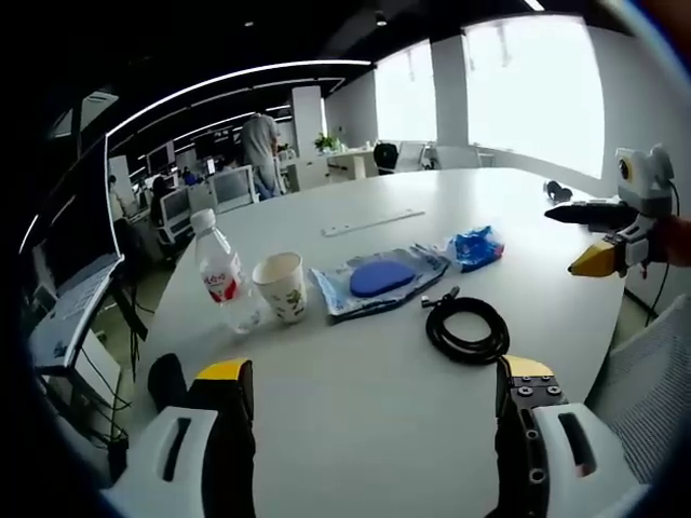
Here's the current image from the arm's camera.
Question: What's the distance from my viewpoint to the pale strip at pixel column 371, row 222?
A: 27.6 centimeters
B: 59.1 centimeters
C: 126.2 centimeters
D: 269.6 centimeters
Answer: B

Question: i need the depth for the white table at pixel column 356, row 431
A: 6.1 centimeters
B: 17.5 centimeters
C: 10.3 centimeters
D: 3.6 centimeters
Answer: B

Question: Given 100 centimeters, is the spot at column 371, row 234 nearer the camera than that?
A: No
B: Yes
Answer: B

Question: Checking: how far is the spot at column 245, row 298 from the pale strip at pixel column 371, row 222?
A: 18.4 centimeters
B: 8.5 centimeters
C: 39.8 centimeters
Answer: C

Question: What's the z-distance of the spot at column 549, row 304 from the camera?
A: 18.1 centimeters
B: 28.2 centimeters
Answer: B

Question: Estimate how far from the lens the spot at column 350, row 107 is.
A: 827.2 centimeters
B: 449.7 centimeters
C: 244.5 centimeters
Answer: B

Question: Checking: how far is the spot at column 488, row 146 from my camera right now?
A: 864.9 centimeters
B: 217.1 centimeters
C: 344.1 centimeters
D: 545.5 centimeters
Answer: B

